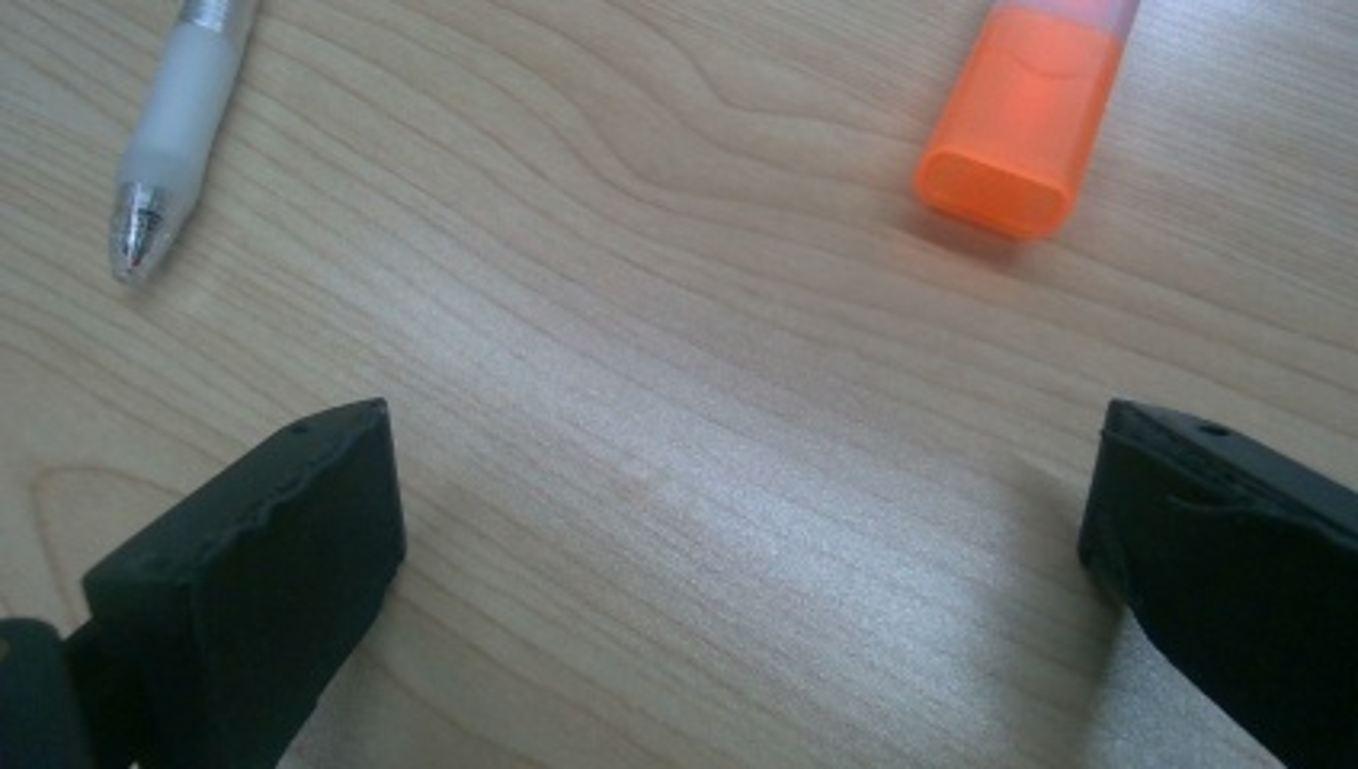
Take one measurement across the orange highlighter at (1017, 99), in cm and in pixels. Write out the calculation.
True span ≈ 2.3 cm
Opposite edges: (959, 80), (1095, 125)
Span in pixels = sqrt((1095 - 959)^2 + (125 - 80)^2) = 143 px
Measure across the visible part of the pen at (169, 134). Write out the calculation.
True span ≈ 1.2 cm
Opposite edges: (141, 125), (210, 148)
Span in pixels = sqrt((210 - 141)^2 + (148 - 125)^2) = 73 px
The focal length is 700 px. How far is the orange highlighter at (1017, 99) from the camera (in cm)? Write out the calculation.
Distance from the camera = focal length * true span / span in pixels = 700 * 2.3 / 143 = 11.3 cm
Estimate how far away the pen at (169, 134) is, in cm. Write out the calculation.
Distance from the camera = focal length * true span / span in pixels = 700 * 1.2 / 73 = 11.5 cm
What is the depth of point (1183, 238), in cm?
11.9
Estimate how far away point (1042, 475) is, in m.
0.101
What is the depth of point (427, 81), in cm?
13.8
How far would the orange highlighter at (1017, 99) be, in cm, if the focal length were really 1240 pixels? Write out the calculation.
Distance from the camera = focal length * true span / span in pixels = 1240 * 2.3 / 143 = 19.9 cm
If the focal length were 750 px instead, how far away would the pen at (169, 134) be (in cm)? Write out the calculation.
Distance from the camera = focal length * true span / span in pixels = 750 * 1.2 / 73 = 12.3 cm
